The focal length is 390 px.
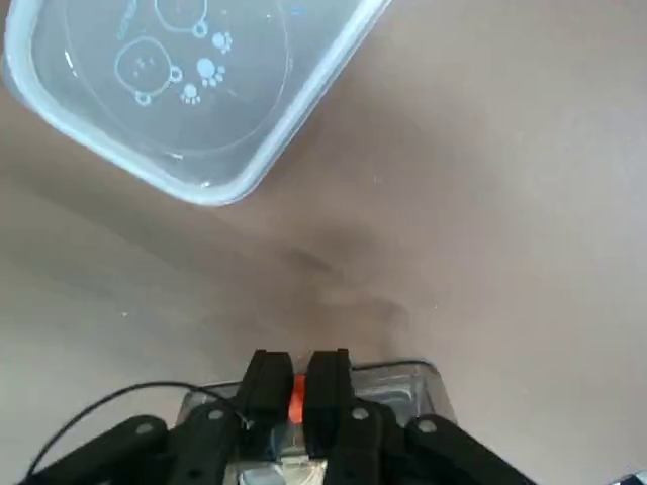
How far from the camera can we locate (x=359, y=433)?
9.3 cm

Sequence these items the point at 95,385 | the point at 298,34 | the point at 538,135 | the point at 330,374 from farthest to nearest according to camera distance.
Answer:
1. the point at 95,385
2. the point at 538,135
3. the point at 298,34
4. the point at 330,374

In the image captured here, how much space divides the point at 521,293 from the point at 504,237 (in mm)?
45

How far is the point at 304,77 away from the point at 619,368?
297 mm

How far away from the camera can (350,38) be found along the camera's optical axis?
0.161m

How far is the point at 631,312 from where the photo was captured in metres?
0.252

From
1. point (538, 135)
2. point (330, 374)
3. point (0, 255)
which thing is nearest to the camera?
point (330, 374)

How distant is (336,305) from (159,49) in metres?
0.161

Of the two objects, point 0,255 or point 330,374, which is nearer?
point 330,374

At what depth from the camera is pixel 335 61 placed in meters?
0.166

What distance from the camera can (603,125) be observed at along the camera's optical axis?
185 millimetres

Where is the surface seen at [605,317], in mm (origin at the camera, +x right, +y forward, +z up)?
(183, 254, -47)

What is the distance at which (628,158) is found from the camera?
195 millimetres

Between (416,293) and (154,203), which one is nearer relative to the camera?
(154,203)

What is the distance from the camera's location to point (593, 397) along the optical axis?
0.299 meters

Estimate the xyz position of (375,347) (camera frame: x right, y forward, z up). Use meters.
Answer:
(0.033, 0.261, -0.067)

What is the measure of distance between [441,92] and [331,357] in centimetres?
12.5

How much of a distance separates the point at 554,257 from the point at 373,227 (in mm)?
109

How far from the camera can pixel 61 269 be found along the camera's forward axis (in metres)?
0.219

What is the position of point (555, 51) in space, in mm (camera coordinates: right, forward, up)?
(99, 167, 85)

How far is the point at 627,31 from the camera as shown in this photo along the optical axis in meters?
0.164

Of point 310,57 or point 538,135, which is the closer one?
point 310,57

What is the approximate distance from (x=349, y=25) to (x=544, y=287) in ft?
0.613
